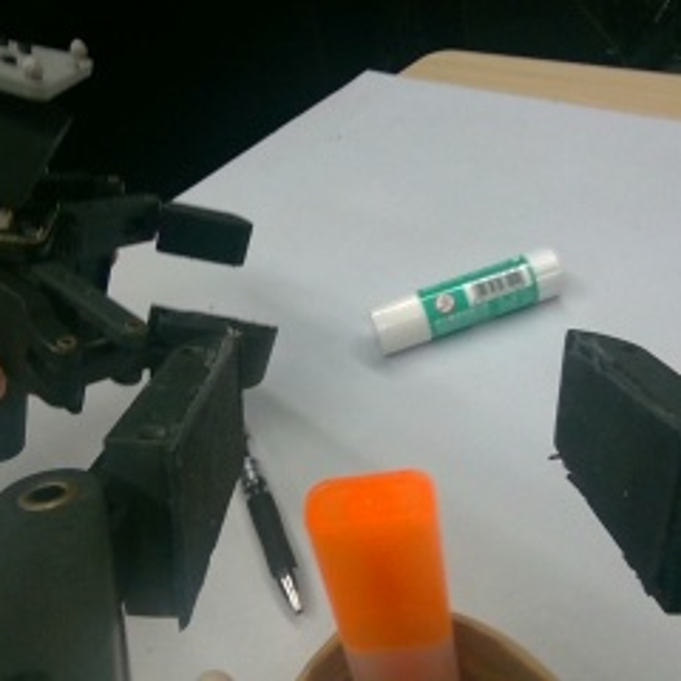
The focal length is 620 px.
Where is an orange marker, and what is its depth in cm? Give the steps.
Pixel: (381, 566)
Edges: (327, 589), (445, 572)
Span in the image = √((445 - 327)² + (589 - 572)²) = 119 px
True span ≈ 2.3 cm
Distance = focal length × true span / span in the image = 620 × 2.3 / 119 = 12.0 cm
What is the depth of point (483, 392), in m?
0.283
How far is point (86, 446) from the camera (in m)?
0.323
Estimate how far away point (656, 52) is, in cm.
150.7
